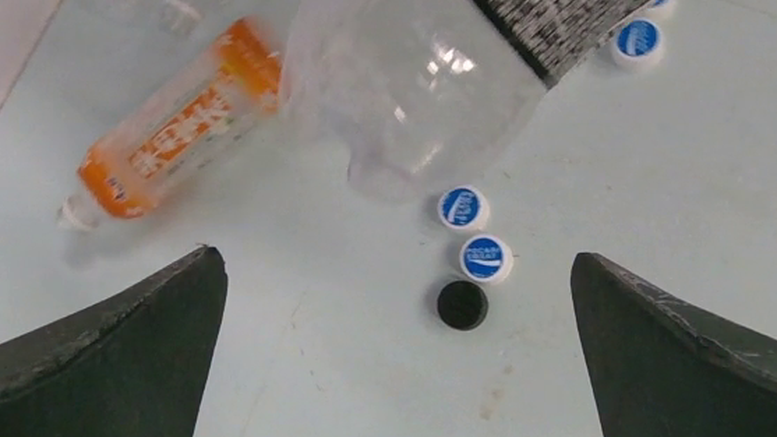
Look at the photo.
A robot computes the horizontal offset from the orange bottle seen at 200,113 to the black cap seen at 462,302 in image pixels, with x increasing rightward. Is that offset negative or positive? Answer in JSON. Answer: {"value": "positive"}
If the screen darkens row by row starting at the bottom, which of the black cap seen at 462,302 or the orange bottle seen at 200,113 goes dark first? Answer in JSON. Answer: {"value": "the black cap"}
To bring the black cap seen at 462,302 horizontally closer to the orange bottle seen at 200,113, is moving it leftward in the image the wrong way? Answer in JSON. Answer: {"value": "no"}
